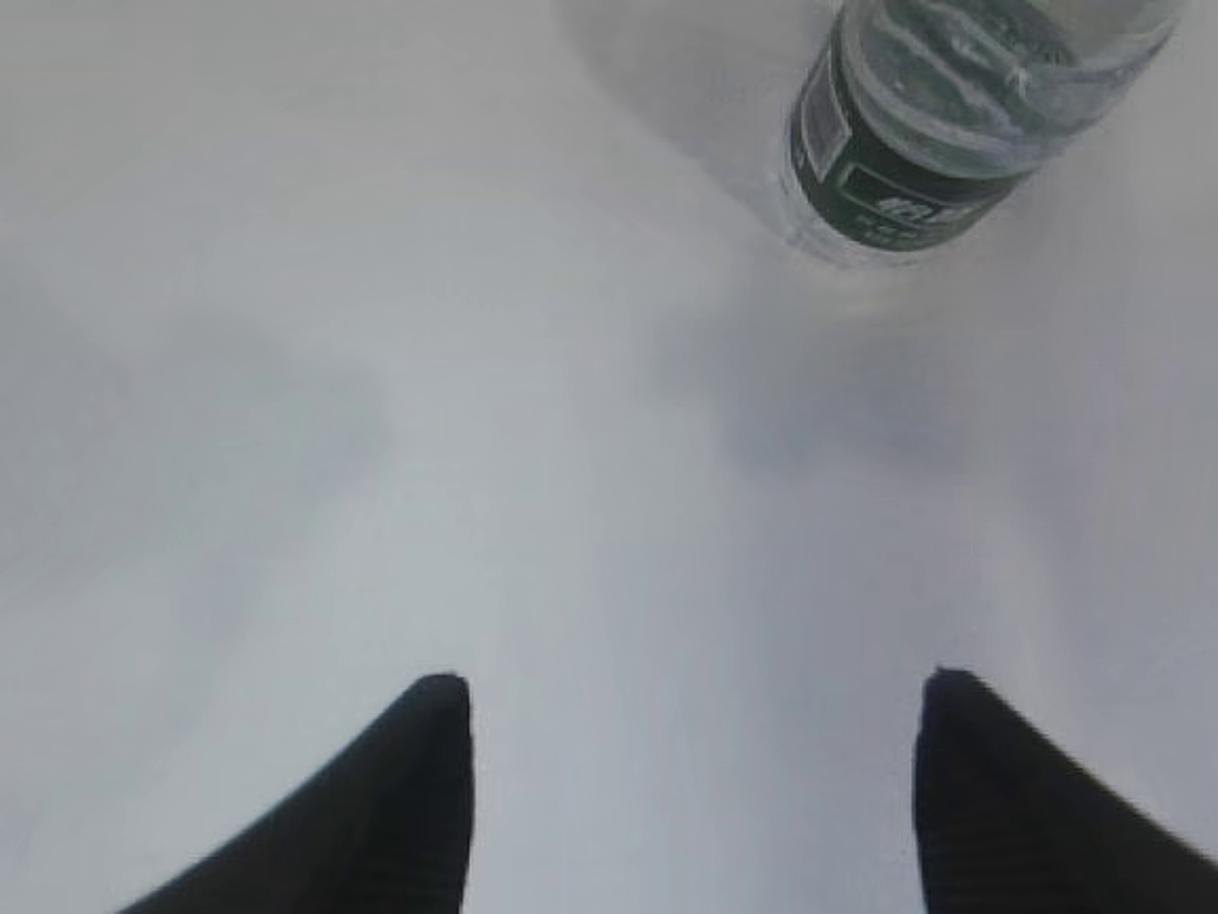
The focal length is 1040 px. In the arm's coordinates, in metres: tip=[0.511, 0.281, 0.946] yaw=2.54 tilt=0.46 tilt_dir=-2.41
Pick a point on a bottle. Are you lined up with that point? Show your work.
Bottle: at (933, 104)
Spot straight below the gripper: (619, 638)
Gap right in the picture ≈ 0.053 m
Gap up in the picture ≈ 0.108 m
Picture right, in the arm's axes = (cos(yaw), sin(yaw)) = (cos(2.54), sin(2.54)) = (-0.824, 0.566)
Picture up, in the arm's axes = (-sin(yaw), cos(yaw)) = (-0.566, -0.824)
Move = gap right · picture right + gap up · picture up = 0.053 · (-0.824, 0.566) + 0.108 · (-0.566, -0.824) = (-0.105, -0.059) m
Target = tip + move = (0.511, 0.281) + (-0.105, -0.059) = (0.406, 0.222) m
Distance to move = √((-0.105)² + (-0.059)²) = 0.120 m
Lined up (within 0.02 m)? 0.120 ≥ 0.02, so no
